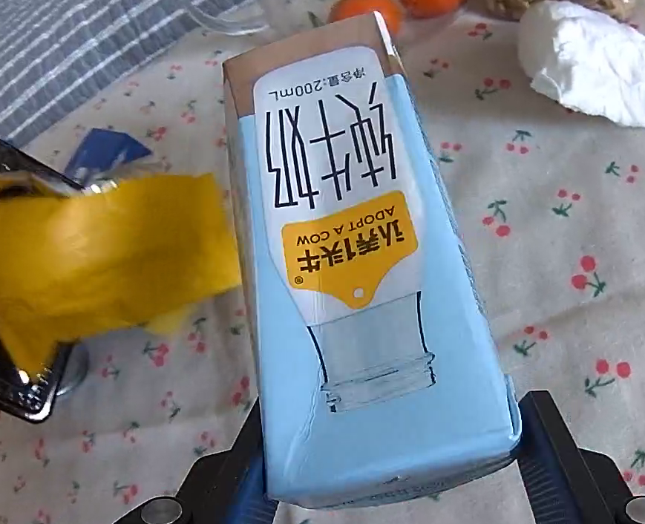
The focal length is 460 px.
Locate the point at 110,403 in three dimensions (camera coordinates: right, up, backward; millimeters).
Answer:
(-139, -89, -294)

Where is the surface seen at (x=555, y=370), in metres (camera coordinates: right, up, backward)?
(0.094, -0.046, -0.187)

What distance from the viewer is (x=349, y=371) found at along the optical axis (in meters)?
0.10

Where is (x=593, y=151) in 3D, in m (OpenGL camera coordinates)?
(0.130, 0.054, -0.214)

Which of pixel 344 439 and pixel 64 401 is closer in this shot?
pixel 344 439

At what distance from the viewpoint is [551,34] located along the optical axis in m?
0.19

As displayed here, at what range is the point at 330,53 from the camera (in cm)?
12.4

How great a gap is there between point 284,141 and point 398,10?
7.54 inches

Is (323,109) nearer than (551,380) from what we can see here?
Yes

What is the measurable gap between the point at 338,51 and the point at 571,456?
11.0cm

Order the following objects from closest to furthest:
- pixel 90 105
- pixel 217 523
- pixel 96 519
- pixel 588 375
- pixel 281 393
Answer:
pixel 217 523
pixel 281 393
pixel 588 375
pixel 96 519
pixel 90 105

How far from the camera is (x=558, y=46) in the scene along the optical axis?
184 mm

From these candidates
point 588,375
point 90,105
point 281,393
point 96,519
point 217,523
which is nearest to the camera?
point 217,523

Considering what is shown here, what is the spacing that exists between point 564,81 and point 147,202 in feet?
0.64

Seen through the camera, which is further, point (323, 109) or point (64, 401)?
point (64, 401)

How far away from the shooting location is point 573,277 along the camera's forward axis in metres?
0.20

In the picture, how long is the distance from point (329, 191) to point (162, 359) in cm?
21.4

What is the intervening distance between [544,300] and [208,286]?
156 millimetres

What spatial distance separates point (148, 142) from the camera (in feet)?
1.22

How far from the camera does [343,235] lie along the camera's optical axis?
4.20 inches

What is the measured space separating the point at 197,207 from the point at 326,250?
0.14 m

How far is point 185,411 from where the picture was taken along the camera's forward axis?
26.5 cm

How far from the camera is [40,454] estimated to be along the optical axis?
311mm
